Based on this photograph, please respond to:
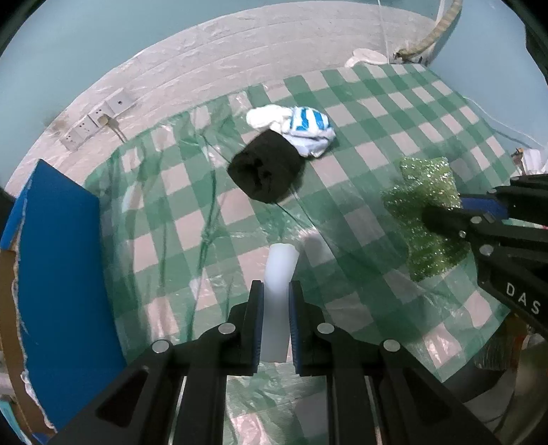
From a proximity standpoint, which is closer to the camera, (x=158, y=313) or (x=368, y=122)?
(x=158, y=313)

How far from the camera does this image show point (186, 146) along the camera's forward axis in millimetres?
235

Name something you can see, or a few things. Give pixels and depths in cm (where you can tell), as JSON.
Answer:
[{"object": "black rolled fabric", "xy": [266, 168], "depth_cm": 17.9}, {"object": "green checked tablecloth", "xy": [363, 109], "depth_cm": 24.5}, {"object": "white foam block", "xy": [279, 275], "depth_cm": 11.7}, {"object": "cloth", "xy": [421, 208], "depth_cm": 11.6}, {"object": "blue board", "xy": [59, 275]}]

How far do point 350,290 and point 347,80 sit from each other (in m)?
0.281

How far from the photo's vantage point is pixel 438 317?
5.33 inches

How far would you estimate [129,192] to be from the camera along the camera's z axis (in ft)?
0.682

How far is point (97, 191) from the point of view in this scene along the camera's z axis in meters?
0.222

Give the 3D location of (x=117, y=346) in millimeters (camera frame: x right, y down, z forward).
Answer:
(-149, 116, 140)

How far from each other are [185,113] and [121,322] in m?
0.255

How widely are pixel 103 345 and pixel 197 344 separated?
0.154 m

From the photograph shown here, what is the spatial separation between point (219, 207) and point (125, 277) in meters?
0.118

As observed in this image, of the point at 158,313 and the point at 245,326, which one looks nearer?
the point at 245,326

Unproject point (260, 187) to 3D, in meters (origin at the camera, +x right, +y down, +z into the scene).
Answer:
(-0.012, -0.030, 0.187)

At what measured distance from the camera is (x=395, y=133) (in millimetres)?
230

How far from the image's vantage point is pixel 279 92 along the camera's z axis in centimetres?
25.1

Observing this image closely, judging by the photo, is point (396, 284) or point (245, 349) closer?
point (245, 349)

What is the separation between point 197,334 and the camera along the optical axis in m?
0.157

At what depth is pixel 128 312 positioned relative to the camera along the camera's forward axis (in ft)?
0.508
